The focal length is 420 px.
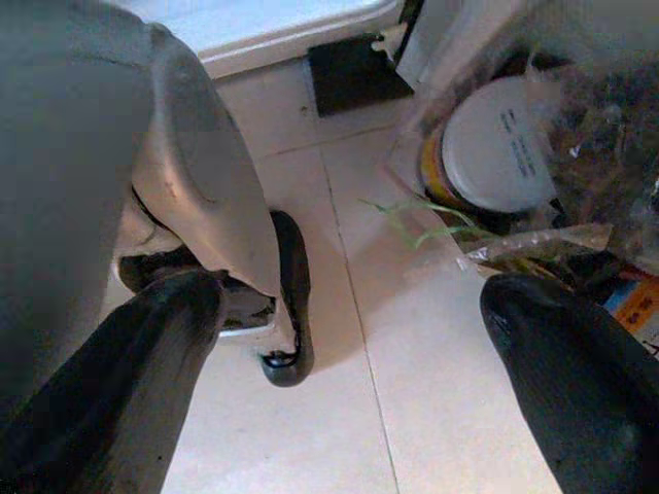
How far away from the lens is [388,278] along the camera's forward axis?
54.0 centimetres

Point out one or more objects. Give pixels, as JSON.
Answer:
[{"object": "white-lidded container", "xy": [499, 144]}]

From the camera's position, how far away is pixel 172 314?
0.08 meters

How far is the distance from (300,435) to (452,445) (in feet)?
0.64

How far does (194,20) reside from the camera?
386mm

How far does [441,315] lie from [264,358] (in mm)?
227

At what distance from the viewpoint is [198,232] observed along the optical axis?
6.17 inches

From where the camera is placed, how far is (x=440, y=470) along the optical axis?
531 millimetres

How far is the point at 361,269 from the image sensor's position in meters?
0.54

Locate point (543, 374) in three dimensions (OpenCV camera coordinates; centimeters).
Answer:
(4.0, 2.4, 7.7)

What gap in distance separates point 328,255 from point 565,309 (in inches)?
18.77

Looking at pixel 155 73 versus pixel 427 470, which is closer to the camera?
pixel 155 73

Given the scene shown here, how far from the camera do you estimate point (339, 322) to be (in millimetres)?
542

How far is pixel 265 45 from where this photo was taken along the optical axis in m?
0.40

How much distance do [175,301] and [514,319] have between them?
69 mm

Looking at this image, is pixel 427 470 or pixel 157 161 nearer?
pixel 157 161

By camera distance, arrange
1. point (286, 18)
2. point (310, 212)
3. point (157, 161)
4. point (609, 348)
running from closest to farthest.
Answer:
point (609, 348), point (157, 161), point (286, 18), point (310, 212)

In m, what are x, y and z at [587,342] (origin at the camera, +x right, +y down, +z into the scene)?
(0.042, 0.016, 0.068)
